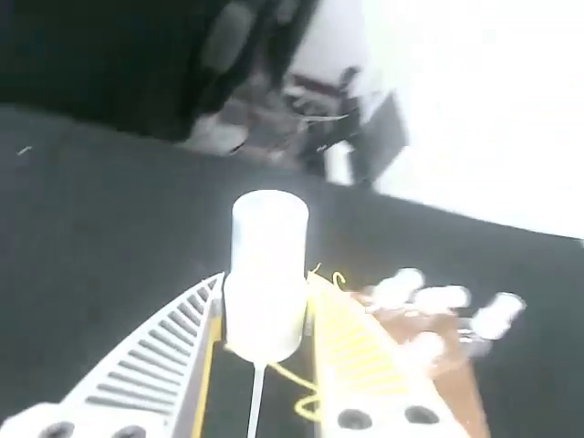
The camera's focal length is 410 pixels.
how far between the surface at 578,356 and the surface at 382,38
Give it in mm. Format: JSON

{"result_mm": 1316}

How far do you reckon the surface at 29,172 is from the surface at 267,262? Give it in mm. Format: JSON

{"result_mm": 412}

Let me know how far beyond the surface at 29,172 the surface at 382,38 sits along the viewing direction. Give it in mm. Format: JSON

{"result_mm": 1137}

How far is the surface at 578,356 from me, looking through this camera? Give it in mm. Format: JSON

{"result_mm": 559}

